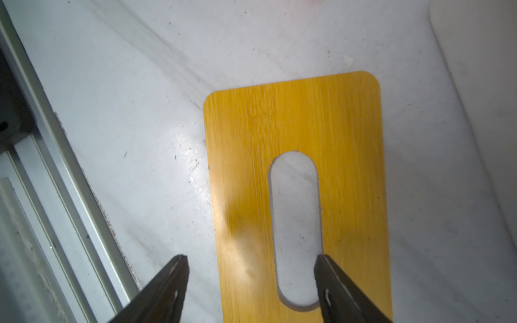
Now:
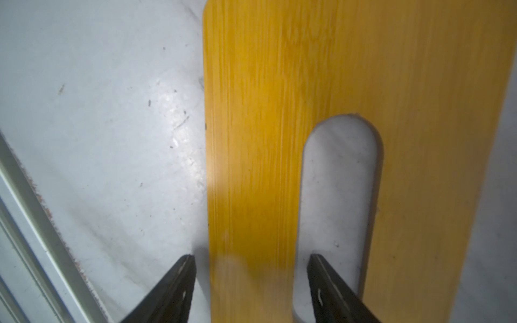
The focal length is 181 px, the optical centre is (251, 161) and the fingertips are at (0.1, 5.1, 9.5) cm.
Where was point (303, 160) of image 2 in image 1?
[270, 181]
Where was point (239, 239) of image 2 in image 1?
[235, 238]
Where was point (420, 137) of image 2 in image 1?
[338, 160]
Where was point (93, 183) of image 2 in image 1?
[142, 210]
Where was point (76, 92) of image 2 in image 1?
[132, 155]
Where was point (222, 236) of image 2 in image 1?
[224, 236]
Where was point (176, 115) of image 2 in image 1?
[191, 162]
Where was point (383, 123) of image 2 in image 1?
[313, 154]
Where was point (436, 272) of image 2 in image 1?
[371, 249]
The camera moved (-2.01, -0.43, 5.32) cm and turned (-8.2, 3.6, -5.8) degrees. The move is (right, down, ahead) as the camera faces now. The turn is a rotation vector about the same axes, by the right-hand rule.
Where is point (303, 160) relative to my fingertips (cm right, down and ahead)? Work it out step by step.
Match in image 1: (270, 181)
Lens distortion: small
Corrected for the turn = (270, 181) rotated by (8.2, -3.6, 5.8) degrees = (258, 156)
Disparity in x = 258 - 303 = -45 px
Pixels from centre = 258 - 251 = 7 px
Depth = (focal length * move right - pixels from centre * move ahead) / disparity = (181 * (-2.01) - 7 * 5.32) / (-45) = (-363.81 - 37.24) / (-45) = -401.05 / (-45) = 8.9 cm
Right of the camera = (x - centre x) * depth / focal length = (303 - 251) * 8.9 / 181 = 2.6 cm
Down from the camera = (y - centre y) * depth / focal length = (160 - 161) * 8.9 / 181 = 0.0 cm
From the fingertips = (right, down, depth) - fingertips = (2.6, 0.0, 8.9) - (0.1, 5.1, 9.5) = (2.5, -5.1, -0.6) cm
Between the fingers? no
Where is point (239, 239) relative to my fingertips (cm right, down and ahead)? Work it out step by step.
Match in image 1: (235, 238)
Lens distortion: small
Corrected for the turn = (235, 238) rotated by (8.2, -3.6, 5.8) degrees = (218, 207)
Disparity in y = 207 - 239 = -32 px
Pixels from centre = 207 - 161 = 46 px
Depth = (focal length * move down - pixels from centre * move ahead) / disparity = (181 * (-0.43) - 46 * 5.32) / (-32) = (-77.83 - 244.72) / (-32) = -322.55 / (-32) = 10.1 cm
Right of the camera: about -0.7 cm
Down from the camera: about 4.1 cm
From the fingertips = (right, down, depth) - fingertips = (-0.7, 4.1, 10.1) - (0.1, 5.1, 9.5) = (-0.8, -1.0, 0.6) cm
Between the fingers? maybe
